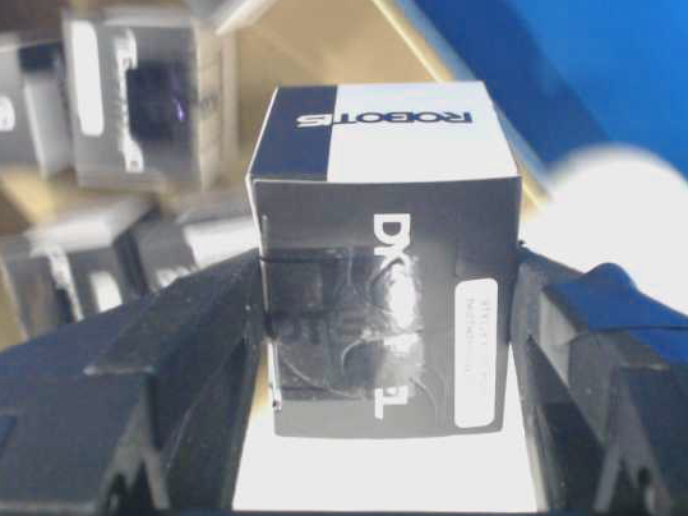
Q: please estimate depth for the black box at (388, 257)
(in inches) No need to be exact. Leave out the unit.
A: 6
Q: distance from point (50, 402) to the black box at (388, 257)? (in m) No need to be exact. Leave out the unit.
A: 0.07
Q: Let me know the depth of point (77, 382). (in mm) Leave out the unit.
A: 88
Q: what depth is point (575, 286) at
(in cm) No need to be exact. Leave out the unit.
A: 13
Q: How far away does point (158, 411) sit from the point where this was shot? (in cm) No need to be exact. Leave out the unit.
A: 10
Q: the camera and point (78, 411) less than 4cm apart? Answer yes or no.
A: no
